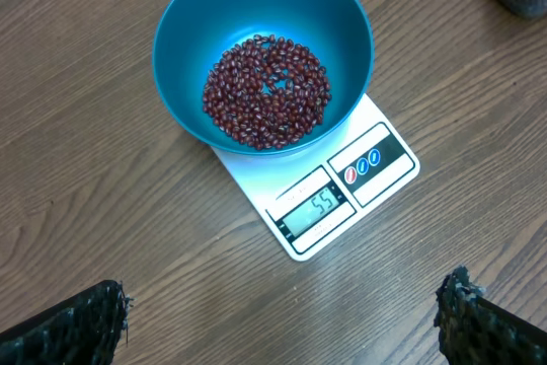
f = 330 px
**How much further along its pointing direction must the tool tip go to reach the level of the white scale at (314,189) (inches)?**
about 8.0in

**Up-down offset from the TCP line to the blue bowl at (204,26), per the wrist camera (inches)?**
up by 2.7in

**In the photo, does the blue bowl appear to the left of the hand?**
yes

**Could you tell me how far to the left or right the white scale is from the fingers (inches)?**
right by 1.1in

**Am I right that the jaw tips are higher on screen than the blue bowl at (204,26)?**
no

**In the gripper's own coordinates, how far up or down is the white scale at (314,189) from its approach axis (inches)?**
down by 2.7in

